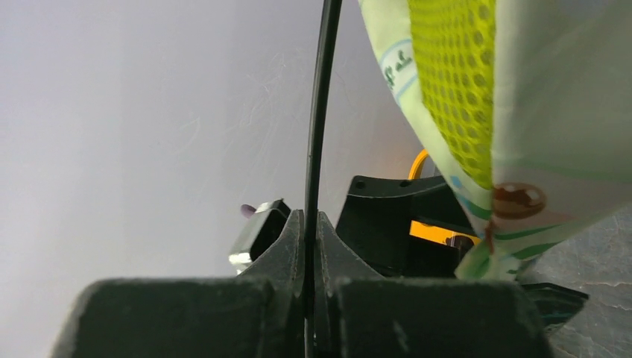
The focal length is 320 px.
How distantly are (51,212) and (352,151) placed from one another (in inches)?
21.79

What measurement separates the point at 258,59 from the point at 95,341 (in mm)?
595

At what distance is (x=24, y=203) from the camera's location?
0.54 meters

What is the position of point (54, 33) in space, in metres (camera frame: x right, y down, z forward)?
(-0.409, -0.229, 0.499)

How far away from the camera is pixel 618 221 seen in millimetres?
320

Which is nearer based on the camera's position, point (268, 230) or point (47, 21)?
point (268, 230)

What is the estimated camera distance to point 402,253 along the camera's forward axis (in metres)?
0.21

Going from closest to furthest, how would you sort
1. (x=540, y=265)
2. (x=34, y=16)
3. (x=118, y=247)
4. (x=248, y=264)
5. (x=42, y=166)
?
(x=248, y=264)
(x=540, y=265)
(x=34, y=16)
(x=42, y=166)
(x=118, y=247)

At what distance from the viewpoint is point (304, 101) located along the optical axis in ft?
1.99

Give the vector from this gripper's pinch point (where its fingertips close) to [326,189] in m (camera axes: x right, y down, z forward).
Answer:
(0.025, 0.003, 0.505)

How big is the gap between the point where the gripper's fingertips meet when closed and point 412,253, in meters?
0.10

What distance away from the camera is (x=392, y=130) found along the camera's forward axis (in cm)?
64.9

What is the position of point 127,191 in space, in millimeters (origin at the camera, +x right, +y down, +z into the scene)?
(-339, 21, 577)

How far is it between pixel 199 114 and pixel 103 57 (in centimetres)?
17.0

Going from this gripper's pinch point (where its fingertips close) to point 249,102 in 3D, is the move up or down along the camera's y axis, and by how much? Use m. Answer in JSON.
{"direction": "up", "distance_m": 0.159}

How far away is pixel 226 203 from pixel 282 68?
0.28m

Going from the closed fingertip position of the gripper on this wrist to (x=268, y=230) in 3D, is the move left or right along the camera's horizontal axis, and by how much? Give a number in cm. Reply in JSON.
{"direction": "left", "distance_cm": 2.9}

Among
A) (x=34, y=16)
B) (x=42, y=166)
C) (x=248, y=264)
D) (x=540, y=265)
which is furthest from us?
(x=42, y=166)

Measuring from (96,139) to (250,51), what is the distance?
0.31 metres

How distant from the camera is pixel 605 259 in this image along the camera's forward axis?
1.078 feet

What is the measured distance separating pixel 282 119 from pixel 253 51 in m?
0.13

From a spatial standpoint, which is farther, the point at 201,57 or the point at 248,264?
the point at 201,57

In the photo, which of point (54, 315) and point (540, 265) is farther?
point (54, 315)

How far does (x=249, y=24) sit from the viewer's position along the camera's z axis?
55.7 cm

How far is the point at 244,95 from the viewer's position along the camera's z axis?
582mm

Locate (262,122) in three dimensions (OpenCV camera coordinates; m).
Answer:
(-0.097, -0.106, 0.600)

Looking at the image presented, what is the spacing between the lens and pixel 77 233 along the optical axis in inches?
22.57
